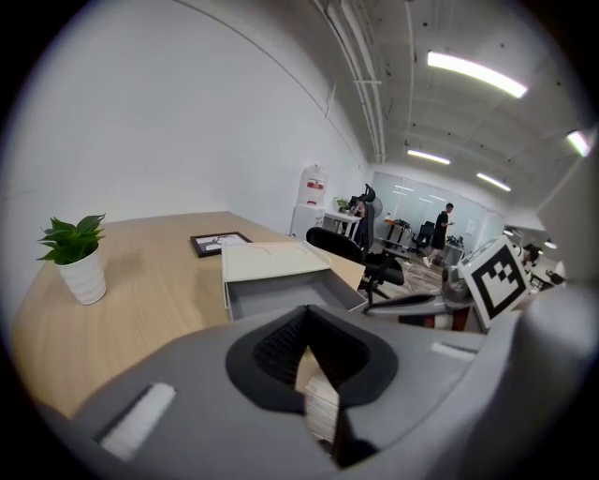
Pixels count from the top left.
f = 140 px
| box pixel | (270, 262) |
